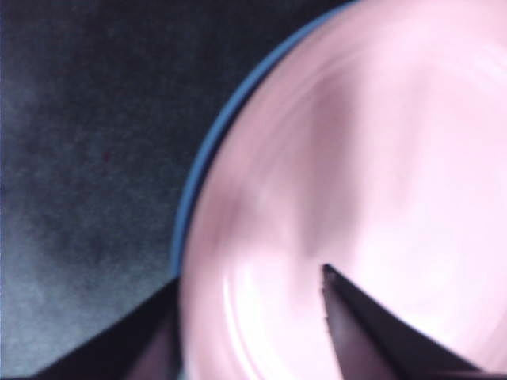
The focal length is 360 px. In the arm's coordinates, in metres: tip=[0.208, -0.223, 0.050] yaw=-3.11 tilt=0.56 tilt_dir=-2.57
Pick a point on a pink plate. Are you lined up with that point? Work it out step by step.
Pink plate: pixel (356, 174)
Where the gripper would land: (262, 276)
Error right in the image ~ 0.029 m
Error up in the image ~ 0.035 m
Image right, in the arm's axes = (cos(yaw), sin(yaw)) = (cos(-3.11), sin(-3.11)) = (-1.000, -0.032)
Image up, in the arm's axes = (-sin(yaw), cos(yaw)) = (0.032, -1.000)
Move = error right * image right + error up * image up = 0.029 * (-1.000, -0.032) + 0.035 * (0.032, -1.000) = (-0.028, -0.036) m
Target = tip + move = (0.208, -0.223) + (-0.028, -0.036) = (0.180, -0.259) m
Distance to move = sqrt((-0.028)**2 + (-0.036)**2) = 0.046 m
Lined up (within 0.02 m)? 0.046 >= 0.02, so no
